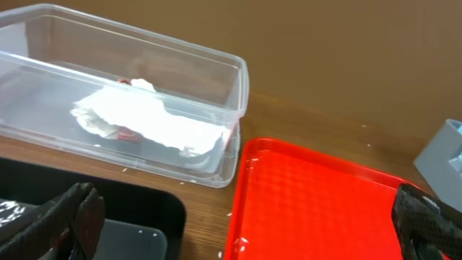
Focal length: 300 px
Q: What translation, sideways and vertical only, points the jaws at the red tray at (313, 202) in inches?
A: 3.3 to the right, 9.0 down
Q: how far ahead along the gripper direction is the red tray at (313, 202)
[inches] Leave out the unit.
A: 8.6
